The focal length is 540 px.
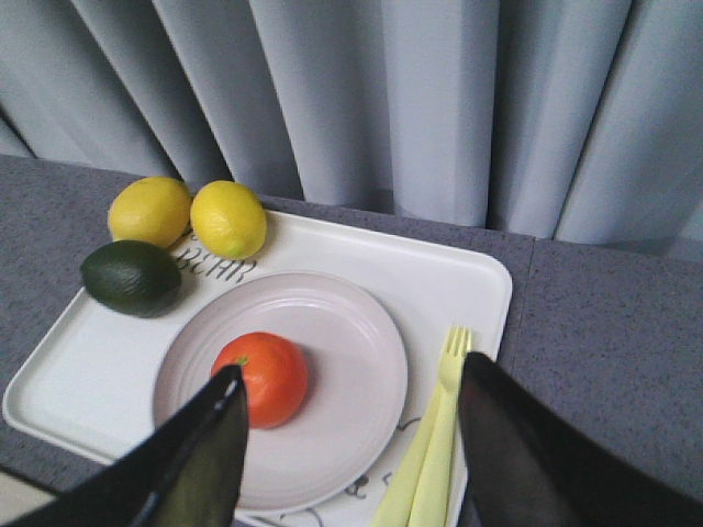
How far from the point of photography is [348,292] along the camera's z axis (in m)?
0.462

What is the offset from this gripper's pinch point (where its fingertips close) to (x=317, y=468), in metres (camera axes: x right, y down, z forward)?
(-0.024, 0.123, 0.271)

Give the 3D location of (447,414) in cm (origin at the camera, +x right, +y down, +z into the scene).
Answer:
(7.1, 11.6, 38.6)

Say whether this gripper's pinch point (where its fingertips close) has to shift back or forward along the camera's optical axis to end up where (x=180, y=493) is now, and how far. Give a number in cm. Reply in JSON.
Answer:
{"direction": "back", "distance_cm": 4.3}

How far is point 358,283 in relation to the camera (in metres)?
0.477

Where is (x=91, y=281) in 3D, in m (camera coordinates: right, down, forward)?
(-0.215, 0.026, 0.458)

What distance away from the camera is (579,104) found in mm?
375

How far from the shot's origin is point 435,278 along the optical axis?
1.538ft

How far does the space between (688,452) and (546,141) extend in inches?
9.26

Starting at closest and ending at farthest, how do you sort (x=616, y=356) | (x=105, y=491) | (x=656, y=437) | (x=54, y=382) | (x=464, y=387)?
1. (x=105, y=491)
2. (x=464, y=387)
3. (x=656, y=437)
4. (x=616, y=356)
5. (x=54, y=382)

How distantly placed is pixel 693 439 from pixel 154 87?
0.519 m

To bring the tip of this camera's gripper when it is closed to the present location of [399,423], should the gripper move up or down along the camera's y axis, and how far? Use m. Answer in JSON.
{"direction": "down", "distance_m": 0.095}

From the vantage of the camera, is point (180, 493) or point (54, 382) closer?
point (180, 493)

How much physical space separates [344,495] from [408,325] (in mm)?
139

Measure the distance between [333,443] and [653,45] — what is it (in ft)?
1.094

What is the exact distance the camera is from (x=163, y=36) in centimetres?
48.1

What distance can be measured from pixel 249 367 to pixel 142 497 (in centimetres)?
31.4

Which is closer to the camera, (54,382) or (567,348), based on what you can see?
(567,348)

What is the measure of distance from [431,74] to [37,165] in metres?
0.501

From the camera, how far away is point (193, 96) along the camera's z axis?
53.2cm

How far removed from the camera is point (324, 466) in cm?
38.8

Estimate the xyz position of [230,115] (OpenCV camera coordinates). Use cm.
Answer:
(-11.1, -12.7, 51.0)

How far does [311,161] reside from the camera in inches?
19.96

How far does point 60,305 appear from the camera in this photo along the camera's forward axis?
0.516m

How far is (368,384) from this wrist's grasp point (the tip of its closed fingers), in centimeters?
31.2

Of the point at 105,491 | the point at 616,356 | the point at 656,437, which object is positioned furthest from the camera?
the point at 616,356
